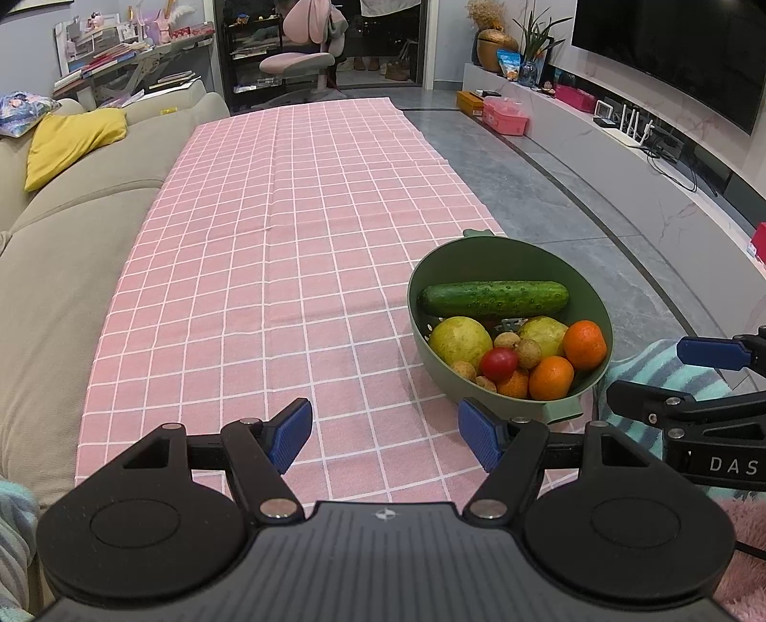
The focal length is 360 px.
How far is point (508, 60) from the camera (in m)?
1.86
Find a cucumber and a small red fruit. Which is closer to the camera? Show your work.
Cucumber: pixel (474, 299), depth ≈ 32.0 cm
Small red fruit: pixel (498, 363), depth ≈ 28.2 cm
Comparison: 28.2 < 32.0
Closer: small red fruit
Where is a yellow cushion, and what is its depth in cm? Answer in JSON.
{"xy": [107, 130], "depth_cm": 82.5}
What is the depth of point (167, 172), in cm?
70.3
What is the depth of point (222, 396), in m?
0.32
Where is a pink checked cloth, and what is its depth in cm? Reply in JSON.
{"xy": [280, 242], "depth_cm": 47.7}
